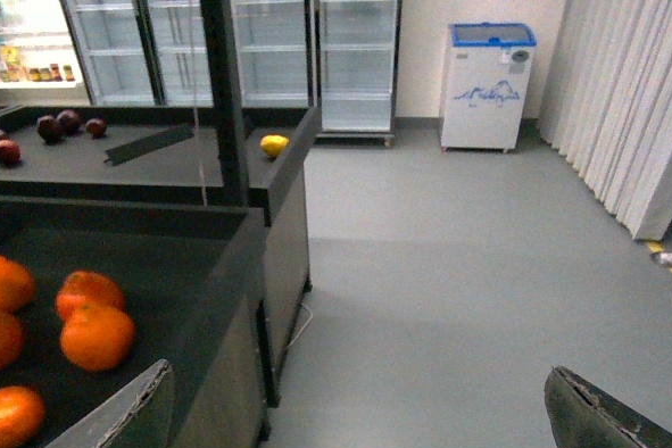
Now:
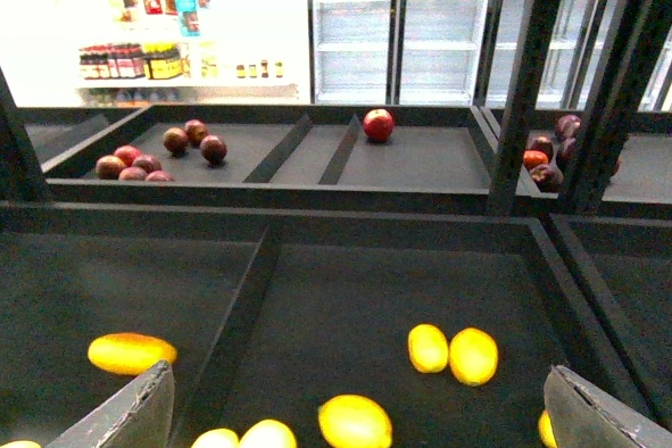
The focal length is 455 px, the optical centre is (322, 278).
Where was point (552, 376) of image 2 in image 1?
on the gripper
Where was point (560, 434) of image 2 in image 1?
on the gripper
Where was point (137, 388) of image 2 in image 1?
on the gripper
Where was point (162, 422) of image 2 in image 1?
on the gripper
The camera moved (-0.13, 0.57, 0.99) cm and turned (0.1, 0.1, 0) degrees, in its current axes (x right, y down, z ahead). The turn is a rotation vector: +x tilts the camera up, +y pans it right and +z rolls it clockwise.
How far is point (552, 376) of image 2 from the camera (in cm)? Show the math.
Match in image 1: it moves with the camera, so can't triangulate
Depth ~ 10.0 cm
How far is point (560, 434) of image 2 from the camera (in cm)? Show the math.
Match in image 1: it moves with the camera, so can't triangulate
Depth ~ 9.6 cm
